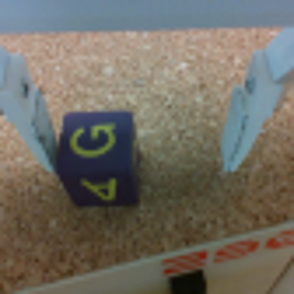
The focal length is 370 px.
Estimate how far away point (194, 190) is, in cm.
19.0
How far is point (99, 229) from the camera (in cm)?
18.3
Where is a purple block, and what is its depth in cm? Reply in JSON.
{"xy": [96, 162], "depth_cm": 16.4}
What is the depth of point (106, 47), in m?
0.260
